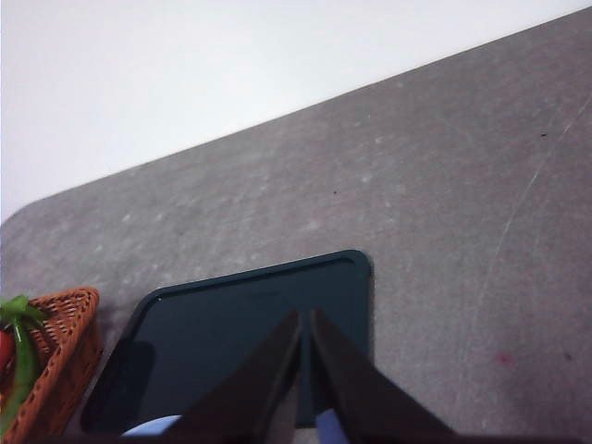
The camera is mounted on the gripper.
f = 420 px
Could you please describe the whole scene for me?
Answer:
A dark, shallow tray rests on a worn grey surface, with a woven orange-brown basket holding red and green items at the left edge. A blurred dark gripper reaches in from the bottom, partly covering white and blue objects. The background beyond the surface is plain and pale.
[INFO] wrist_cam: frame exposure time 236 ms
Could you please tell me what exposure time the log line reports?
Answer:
236 ms
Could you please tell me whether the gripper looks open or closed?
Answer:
It looks closed.
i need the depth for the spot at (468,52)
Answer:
0.648 metres
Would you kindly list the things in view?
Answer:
Dark tray, basket with red and green items, partly hidden white and blue objects, grey table, gripper.
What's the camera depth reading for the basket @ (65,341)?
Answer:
0.373 metres
